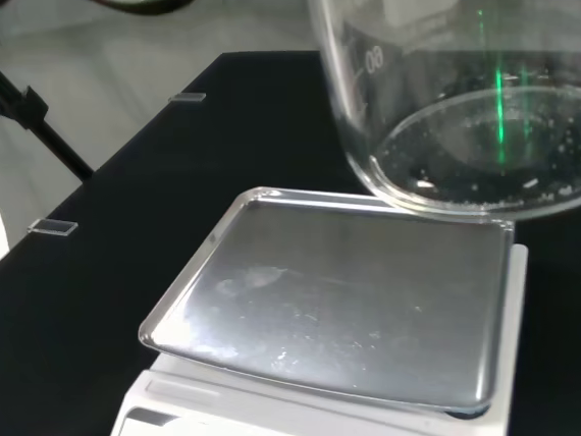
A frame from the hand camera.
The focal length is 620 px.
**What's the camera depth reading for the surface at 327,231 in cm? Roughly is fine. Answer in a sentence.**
Looking through the camera, the surface at 327,231 is about 39 centimeters away.

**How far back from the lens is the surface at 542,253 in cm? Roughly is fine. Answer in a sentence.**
The scene depth at the surface at 542,253 is 46 centimeters.

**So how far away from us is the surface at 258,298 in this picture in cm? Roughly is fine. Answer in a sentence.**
The estimated depth of the surface at 258,298 from the camera is 35 centimeters.

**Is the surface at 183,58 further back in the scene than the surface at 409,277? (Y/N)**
Y

